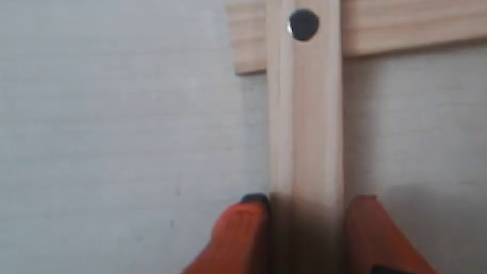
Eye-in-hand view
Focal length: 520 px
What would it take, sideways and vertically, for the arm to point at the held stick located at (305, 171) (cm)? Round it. left 0 and up 2
